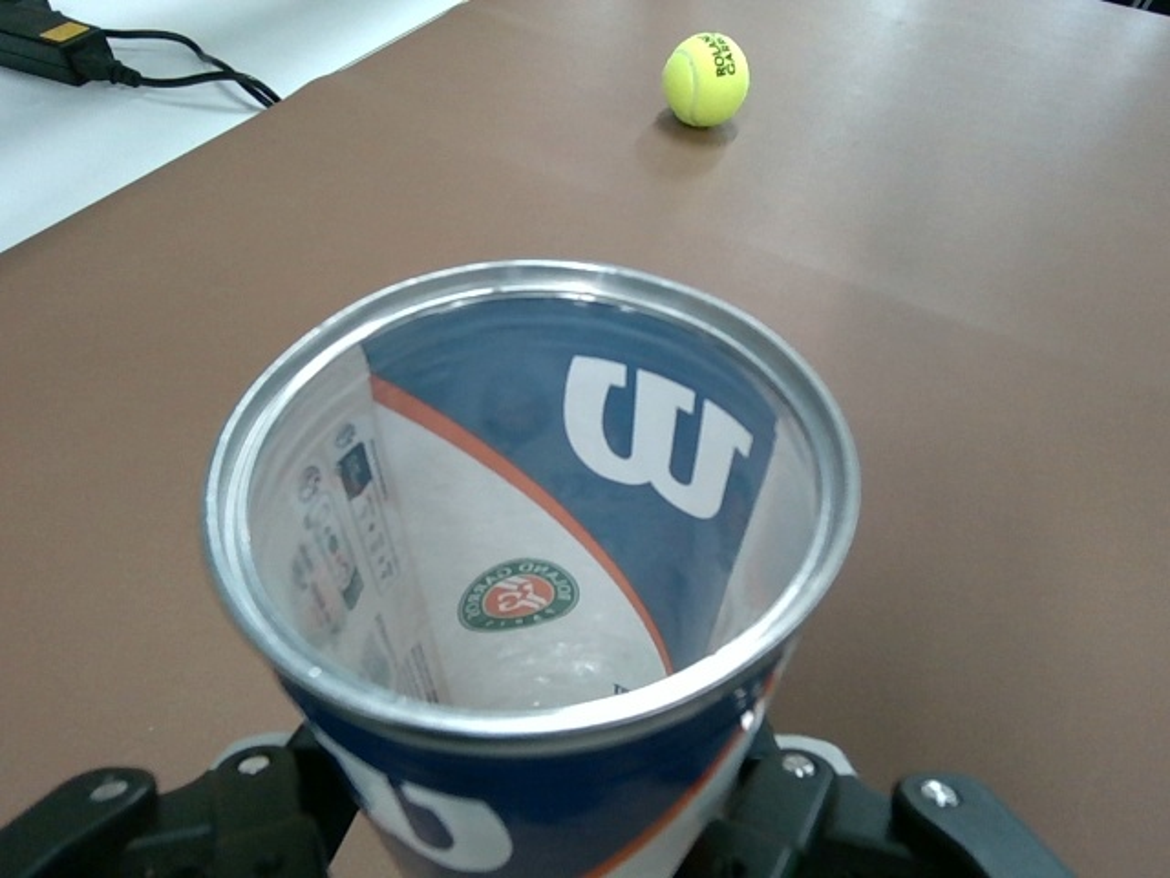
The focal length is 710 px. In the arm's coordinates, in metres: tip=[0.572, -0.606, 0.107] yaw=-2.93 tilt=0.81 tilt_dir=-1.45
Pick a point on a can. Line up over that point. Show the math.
Can: pixel (531, 511)
Where the gripper would land: (537, 827)
Error right in the picture ≈ -0.006 m
Error up in the picture ≈ 0.033 m
Picture right, in the arm's axes = (cos(yaw), sin(yaw)) = (cos(-2.93), sin(-2.93)) = (-0.978, -0.210)
Picture up, in the arm's axes = (-sin(yaw), cos(yaw)) = (0.210, -0.978)
Move = error right × picture right + error up × picture up = -0.006 × (-0.978, -0.210) + 0.033 × (0.210, -0.978) = (0.013, -0.031) m
New position = tip + move = (0.572, -0.606) + (0.013, -0.031) = (0.585, -0.637) m
Length of the move = √(0.013² + (-0.031)²) = 0.034 m
Lined up before moving (within 0.02 m)? 0.034 ≥ 0.02, so no
